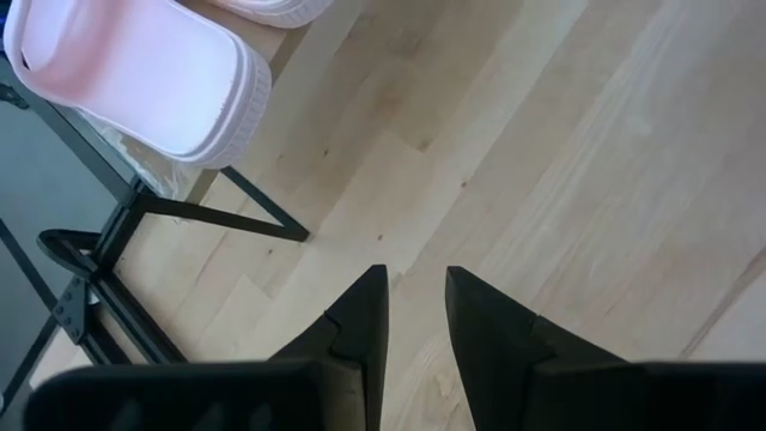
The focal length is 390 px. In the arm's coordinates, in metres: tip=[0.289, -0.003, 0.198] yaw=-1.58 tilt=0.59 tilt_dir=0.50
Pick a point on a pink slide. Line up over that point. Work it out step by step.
Pink slide: at (128, 60)
Spot straight below the gripper: (483, 283)
Offset right in the image ≈ -0.191 m
Offset up in the image ≈ 0.134 m
Image right, in the arm's axes = (cos(yaw), sin(yaw)) = (cos(-1.58), sin(-1.58)) = (-0.009, -1.000)
Image up, in the arm's axes = (-sin(yaw), cos(yaw)) = (1.000, -0.009)
Move = offset right · image right + offset up · image up = -0.191 · (-0.009, -1.000) + 0.134 · (1.000, -0.009) = (0.136, 0.190) m
Target = tip + move = (0.289, -0.003) + (0.136, 0.190) = (0.425, 0.187) m
Length of the move = √(0.136² + 0.190²) = 0.234 m
Lined up before the move (within 0.02 m)? 0.234 ≥ 0.02, so no
